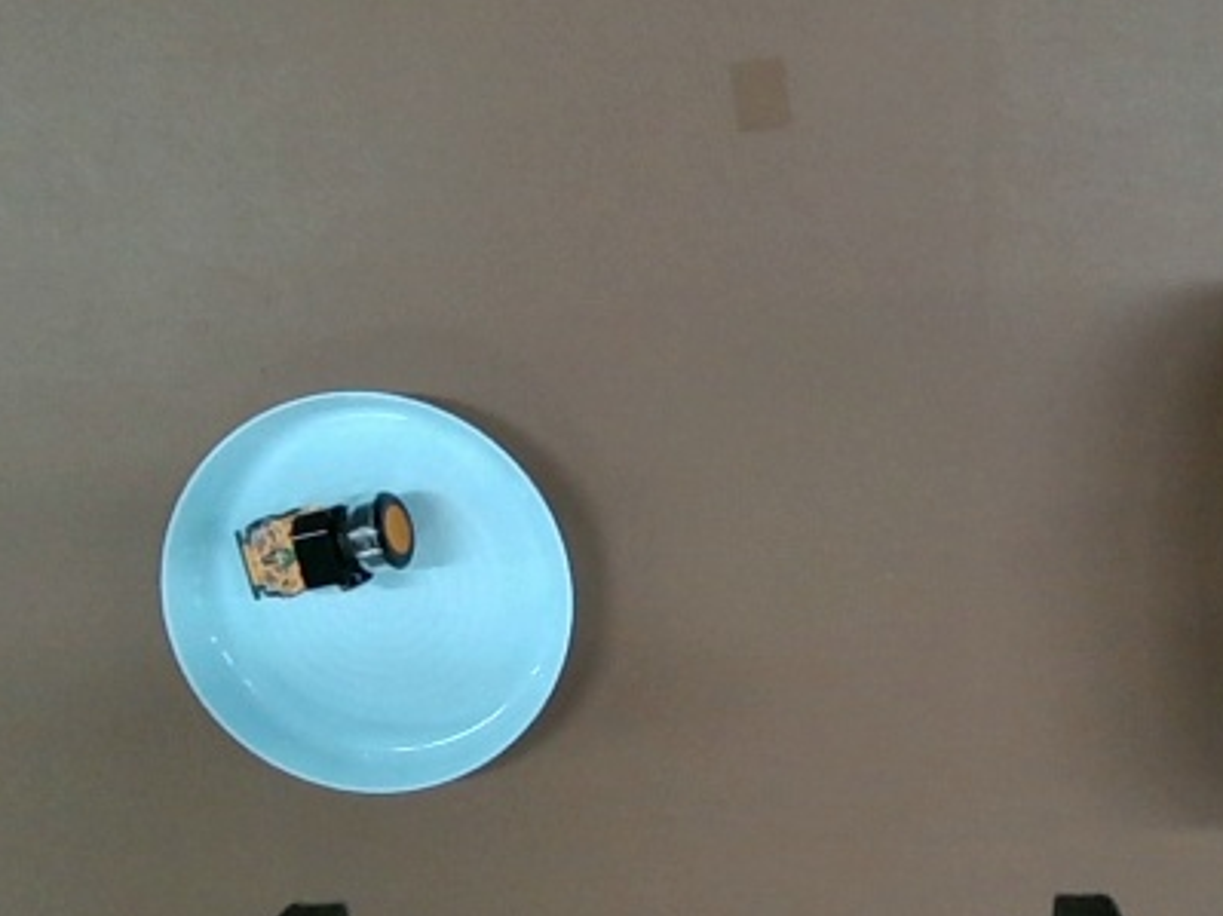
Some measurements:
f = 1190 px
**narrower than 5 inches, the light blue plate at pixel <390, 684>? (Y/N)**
N

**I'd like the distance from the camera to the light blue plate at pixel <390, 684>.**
Maybe 21.9 inches.

